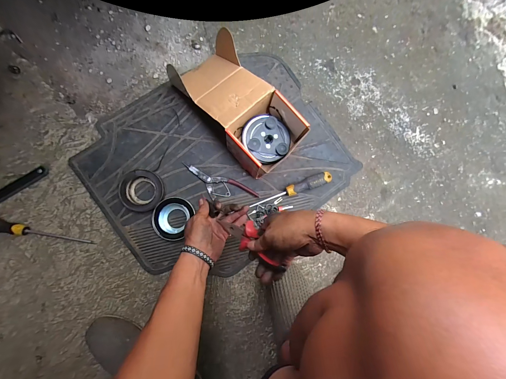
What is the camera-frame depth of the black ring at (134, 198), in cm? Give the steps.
Edge pixels: (118, 191), (164, 191)
Actual span across the line of sight: about 10.5 cm
Span in pixels = 164 - 118 = 46 px
Focal length: about 240 px
Depth = focal length * actual span / span in pixels = 240 * 10.5 / 46 = 54.8 cm
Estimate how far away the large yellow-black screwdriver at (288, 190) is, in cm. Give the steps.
Edge pixels: (249, 205), (332, 177)
Actual span across the line of sight: about 20.7 cm
Span in pixels = sqrt((332 - 249)^2 + (205 - 177)^2) = 88 px
Depth = focal length * actual span / span in pixels = 240 * 20.7 / 88 = 56.5 cm
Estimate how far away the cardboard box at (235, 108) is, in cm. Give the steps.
Edge pixels: (168, 63), (263, 175)
Actual span across the line of sight: about 32.7 cm
Span in pixels = sqrt((263 - 168)^2 + (175 - 63)^2) = 147 px
Depth = focal length * actual span / span in pixels = 240 * 32.7 / 147 = 53.4 cm
